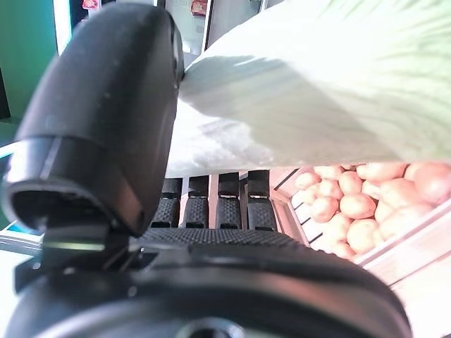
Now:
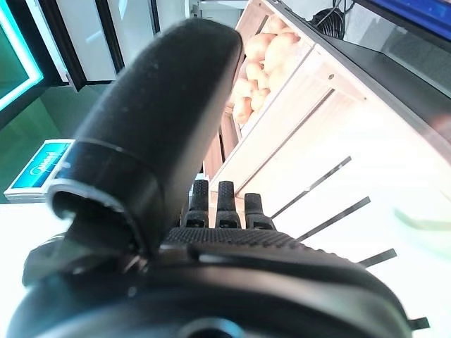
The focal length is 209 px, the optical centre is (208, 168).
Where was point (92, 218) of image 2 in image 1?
on the gripper
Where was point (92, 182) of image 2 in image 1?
on the gripper
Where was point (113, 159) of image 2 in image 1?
on the gripper
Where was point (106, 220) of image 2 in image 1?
on the gripper
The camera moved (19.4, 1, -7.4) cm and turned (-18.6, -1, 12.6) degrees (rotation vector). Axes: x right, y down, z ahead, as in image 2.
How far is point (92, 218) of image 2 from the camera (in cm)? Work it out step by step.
In image 1: it moves with the camera, so can't triangulate
Depth ~ 5.6 cm
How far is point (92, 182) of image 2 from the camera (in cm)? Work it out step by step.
In image 1: it moves with the camera, so can't triangulate
Depth ~ 5.1 cm
